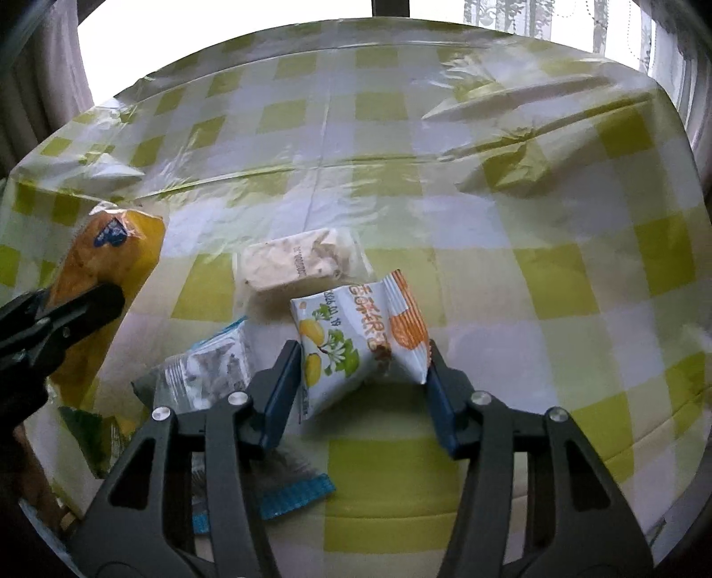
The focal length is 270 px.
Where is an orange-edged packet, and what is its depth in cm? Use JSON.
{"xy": [359, 332], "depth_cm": 10.4}
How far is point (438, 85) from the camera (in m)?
0.255
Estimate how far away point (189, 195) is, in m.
0.232
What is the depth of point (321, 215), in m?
0.194
